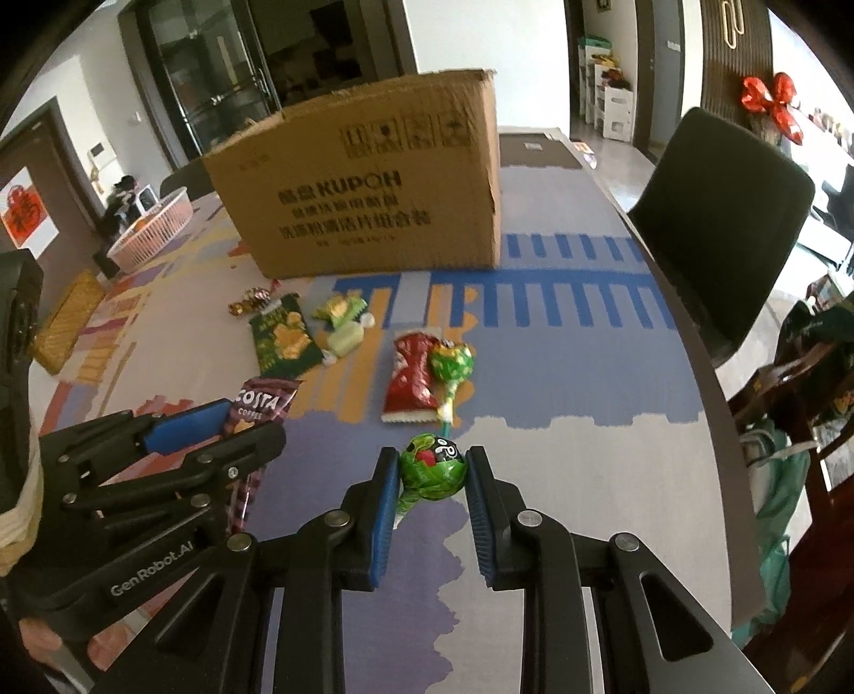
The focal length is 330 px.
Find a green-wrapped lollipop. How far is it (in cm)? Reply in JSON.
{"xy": [431, 461], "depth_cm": 10.3}
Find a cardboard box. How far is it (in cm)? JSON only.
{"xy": [380, 176], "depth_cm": 19.4}
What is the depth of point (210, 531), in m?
0.070
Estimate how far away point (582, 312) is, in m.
0.217
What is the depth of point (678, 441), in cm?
15.2
